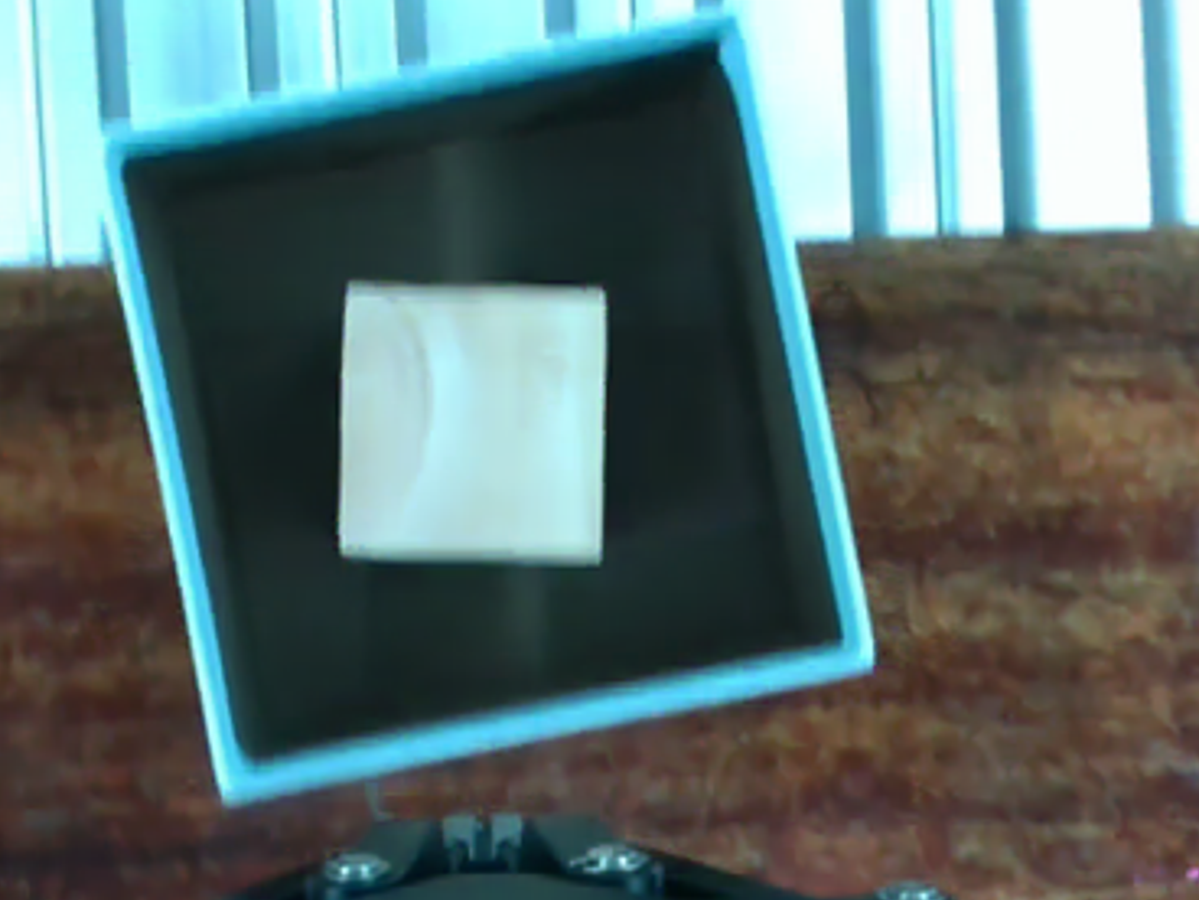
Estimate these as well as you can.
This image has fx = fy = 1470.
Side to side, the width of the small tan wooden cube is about six centimetres.
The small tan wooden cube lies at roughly thirty-three centimetres from the camera.
